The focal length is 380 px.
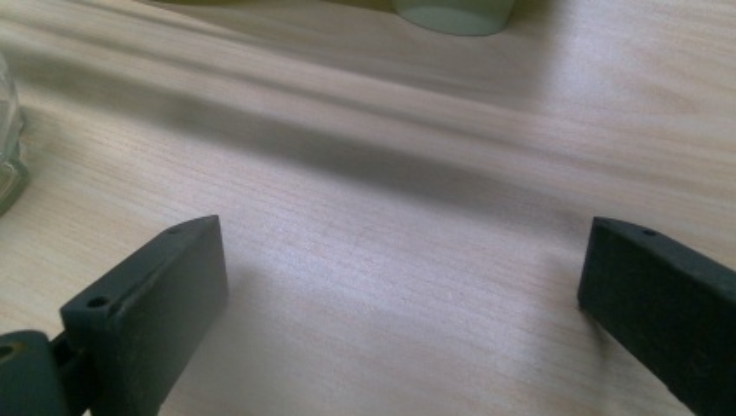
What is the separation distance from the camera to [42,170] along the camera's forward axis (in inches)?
4.73

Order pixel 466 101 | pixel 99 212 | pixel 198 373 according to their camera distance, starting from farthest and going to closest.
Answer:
pixel 466 101 → pixel 99 212 → pixel 198 373

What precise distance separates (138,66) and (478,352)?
15.3 cm

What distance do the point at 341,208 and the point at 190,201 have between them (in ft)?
0.15

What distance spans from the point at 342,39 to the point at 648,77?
117mm

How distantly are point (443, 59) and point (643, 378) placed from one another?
0.12m

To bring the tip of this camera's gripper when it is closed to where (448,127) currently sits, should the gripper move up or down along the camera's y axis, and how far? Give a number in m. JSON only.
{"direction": "up", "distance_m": 0.034}

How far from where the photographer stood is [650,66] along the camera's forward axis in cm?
14.3

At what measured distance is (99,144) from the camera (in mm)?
125

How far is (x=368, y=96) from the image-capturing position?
5.32 inches

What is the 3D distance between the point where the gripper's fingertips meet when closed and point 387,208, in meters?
0.007

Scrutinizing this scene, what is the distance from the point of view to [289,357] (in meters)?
0.09

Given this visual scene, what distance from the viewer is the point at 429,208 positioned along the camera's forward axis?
114mm

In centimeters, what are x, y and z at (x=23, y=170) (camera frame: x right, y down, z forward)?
(-11.0, -1.2, 12.0)

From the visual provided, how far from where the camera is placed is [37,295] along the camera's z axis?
0.10m

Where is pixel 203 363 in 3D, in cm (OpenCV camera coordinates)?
(-4.1, 3.9, 9.3)

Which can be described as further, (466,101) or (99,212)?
(466,101)

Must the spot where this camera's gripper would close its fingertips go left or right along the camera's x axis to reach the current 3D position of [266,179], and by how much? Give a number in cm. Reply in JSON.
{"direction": "left", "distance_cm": 4.1}

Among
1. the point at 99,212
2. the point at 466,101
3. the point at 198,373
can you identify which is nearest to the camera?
the point at 198,373

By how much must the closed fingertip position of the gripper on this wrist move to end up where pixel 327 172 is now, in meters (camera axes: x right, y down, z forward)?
(-0.022, -0.018, 0.008)

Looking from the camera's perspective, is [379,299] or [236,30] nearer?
[379,299]

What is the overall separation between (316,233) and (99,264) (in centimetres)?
6.1

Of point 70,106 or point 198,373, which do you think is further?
point 70,106

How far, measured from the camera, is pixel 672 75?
0.14 m

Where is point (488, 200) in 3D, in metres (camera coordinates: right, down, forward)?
(0.037, -0.002, 0.116)

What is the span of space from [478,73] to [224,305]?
4.62 inches

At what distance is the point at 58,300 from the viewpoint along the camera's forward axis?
10.0 cm
